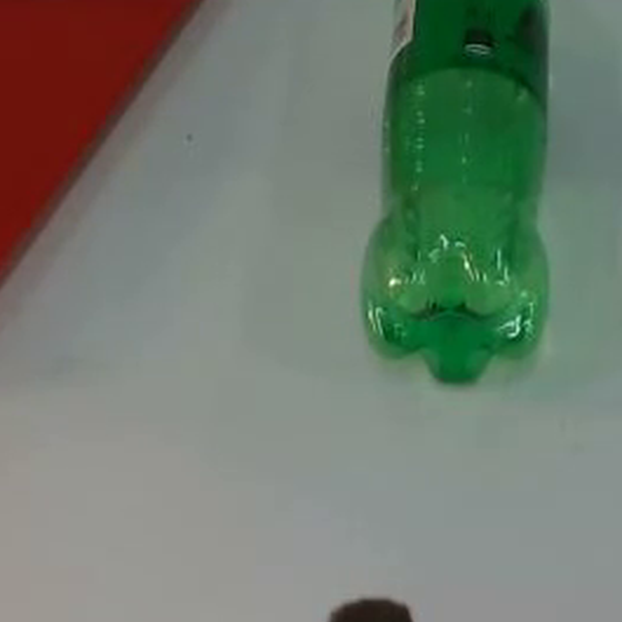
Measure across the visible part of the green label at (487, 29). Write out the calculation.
Real size ≈ 5.6 cm
Edge pixels: (397, 17), (545, 38)
Size in pixels = √((545 - 397)² + (38 - 17)²) = 149 px
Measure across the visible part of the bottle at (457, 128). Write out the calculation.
Real size ≈ 5.7 cm
Edge pixels: (382, 128), (544, 129)
Size in pixels = √((544 - 382)² + (129 - 128)²) = 162 px
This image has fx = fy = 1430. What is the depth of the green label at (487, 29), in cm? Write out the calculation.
Depth = focal length · real size / size in pixels = 1430 · 5.6 / 149 = 53.7 cm
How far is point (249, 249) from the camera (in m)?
0.524
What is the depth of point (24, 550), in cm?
44.4
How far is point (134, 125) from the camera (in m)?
0.567
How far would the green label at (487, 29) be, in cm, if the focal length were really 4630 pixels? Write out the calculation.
Depth = focal length · real size / size in pixels = 4630 · 5.6 / 149 = 174.0 cm
